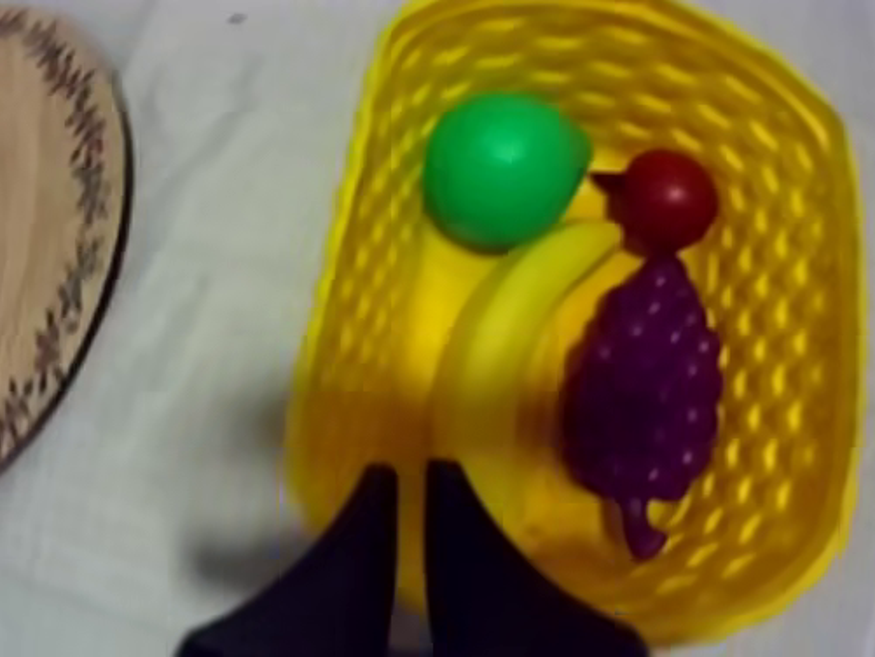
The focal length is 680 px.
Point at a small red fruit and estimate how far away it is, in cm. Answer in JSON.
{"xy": [664, 198], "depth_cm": 26.2}
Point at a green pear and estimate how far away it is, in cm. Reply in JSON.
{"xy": [500, 172], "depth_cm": 23.6}
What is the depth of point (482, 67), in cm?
25.0
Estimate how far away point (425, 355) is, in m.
0.283
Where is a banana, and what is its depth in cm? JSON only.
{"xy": [507, 341], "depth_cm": 27.1}
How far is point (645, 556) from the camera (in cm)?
24.5
